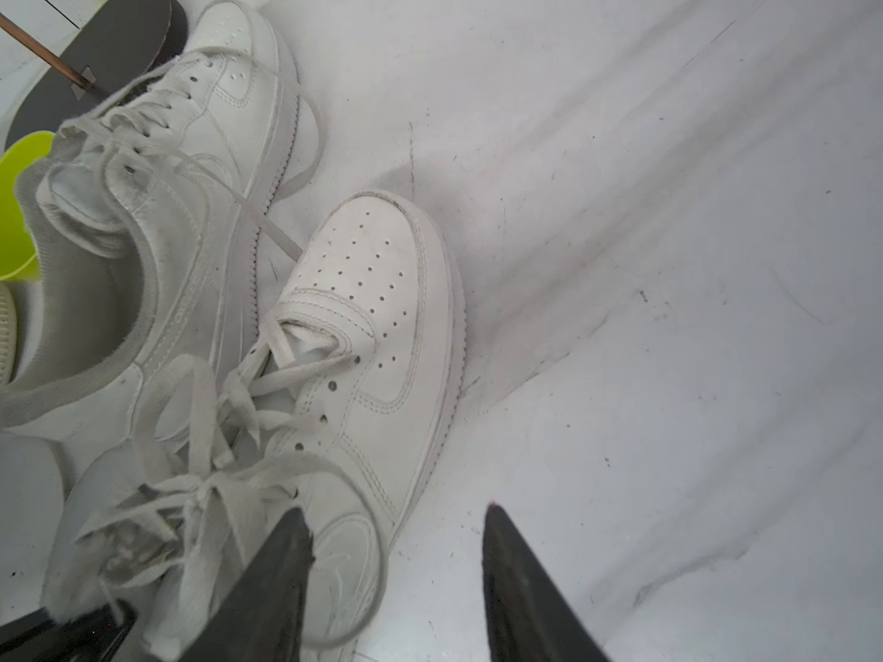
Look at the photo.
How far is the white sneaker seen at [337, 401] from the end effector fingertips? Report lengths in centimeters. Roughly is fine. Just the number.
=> 8
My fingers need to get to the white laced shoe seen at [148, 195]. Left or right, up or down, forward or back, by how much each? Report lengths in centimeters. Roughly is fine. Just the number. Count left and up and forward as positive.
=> 12, 4, 13
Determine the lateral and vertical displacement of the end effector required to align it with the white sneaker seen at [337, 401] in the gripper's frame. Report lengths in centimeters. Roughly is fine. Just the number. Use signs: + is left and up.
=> 2, -3
